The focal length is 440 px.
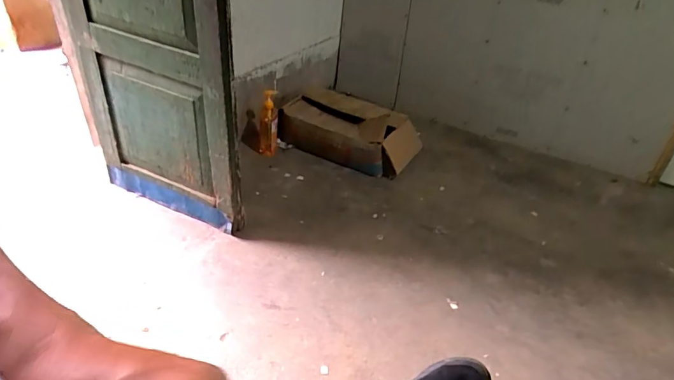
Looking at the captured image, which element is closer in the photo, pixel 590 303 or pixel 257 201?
pixel 590 303

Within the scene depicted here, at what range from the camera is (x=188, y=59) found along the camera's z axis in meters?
1.14

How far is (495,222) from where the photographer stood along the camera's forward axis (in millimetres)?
1506

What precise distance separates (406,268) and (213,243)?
619 millimetres

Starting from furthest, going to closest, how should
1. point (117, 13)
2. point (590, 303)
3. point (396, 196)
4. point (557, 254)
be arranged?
point (396, 196)
point (557, 254)
point (590, 303)
point (117, 13)

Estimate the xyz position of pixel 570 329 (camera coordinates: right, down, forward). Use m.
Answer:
(0.645, 0.386, 1.216)

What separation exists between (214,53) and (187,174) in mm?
422

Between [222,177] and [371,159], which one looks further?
[371,159]

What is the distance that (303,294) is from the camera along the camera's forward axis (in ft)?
4.08

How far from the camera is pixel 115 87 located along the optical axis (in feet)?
4.32

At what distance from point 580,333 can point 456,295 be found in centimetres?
33.8

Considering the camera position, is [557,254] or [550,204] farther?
[550,204]

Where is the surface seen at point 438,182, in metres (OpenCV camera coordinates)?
(0.393, -0.031, 1.702)

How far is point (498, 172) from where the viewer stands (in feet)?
5.78

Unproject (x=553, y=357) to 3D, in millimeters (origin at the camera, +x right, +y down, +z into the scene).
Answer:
(557, 430, 1132)

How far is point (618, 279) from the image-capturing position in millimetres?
1367

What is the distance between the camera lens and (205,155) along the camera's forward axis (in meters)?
1.29

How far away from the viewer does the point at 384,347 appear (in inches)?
44.65

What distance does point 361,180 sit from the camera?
171.0 cm

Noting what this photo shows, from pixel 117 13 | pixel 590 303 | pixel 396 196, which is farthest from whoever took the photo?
pixel 396 196

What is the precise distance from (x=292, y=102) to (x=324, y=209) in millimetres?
643

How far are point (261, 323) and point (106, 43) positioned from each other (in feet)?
2.92

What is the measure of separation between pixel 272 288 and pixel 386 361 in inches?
14.90
